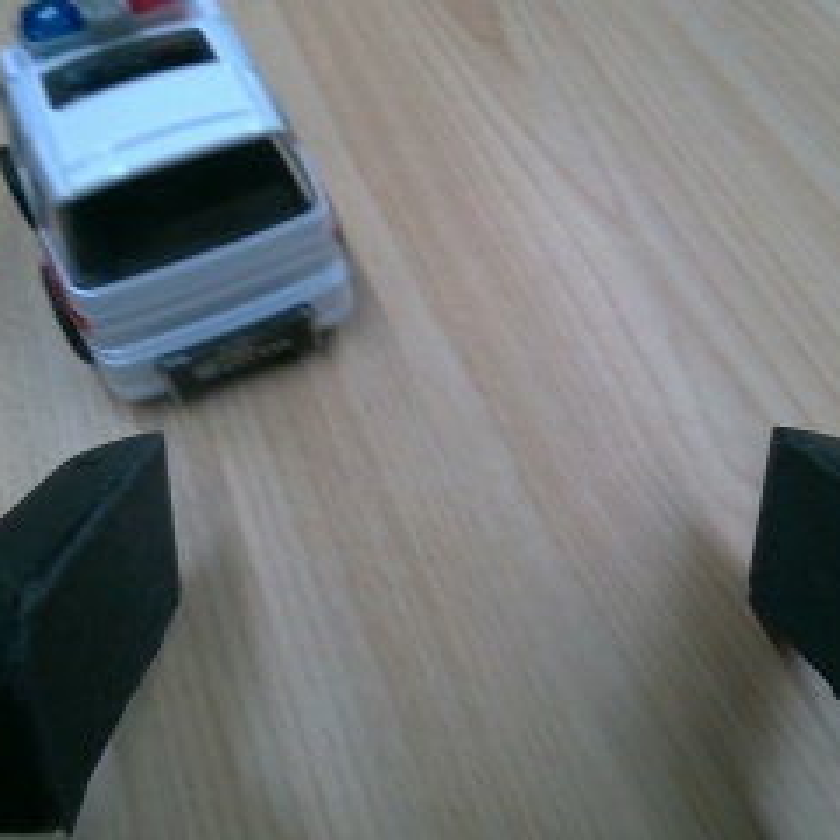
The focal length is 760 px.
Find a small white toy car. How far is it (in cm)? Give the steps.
Location: (162, 180)
Edge pixels: (35, 227), (291, 133)
Apparent size = sqrt((291 - 35)^2 + (227 - 133)^2) = 273 px
Physical size: about 3.6 cm
Depth = focal length * physical size / apparent size = 760 * 3.6 / 273 = 10.0 cm
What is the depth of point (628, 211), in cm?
13.7
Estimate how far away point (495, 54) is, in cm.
15.9
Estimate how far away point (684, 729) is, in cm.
9.6
